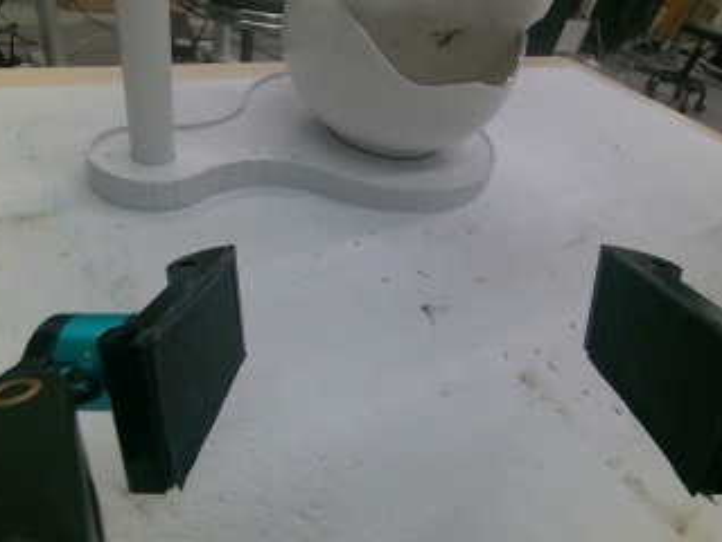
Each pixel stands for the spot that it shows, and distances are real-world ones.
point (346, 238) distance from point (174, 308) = 18 centimetres.
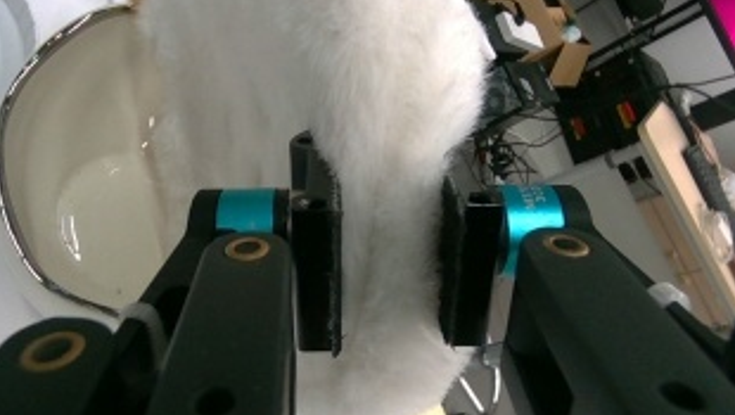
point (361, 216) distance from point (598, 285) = 5 centimetres.
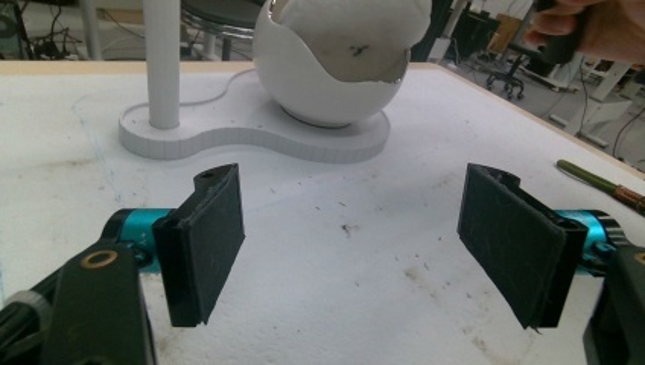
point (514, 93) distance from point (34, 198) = 401 centimetres.
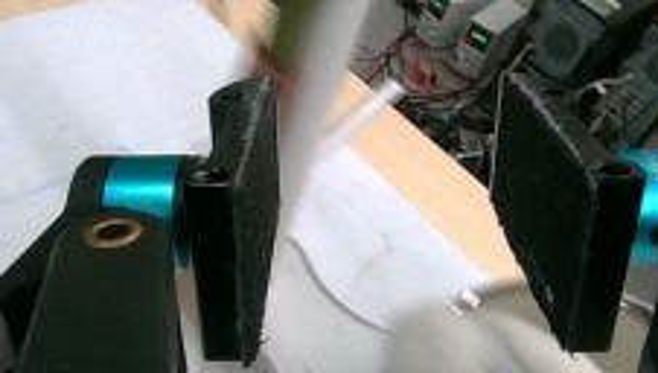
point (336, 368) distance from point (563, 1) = 127 centimetres.
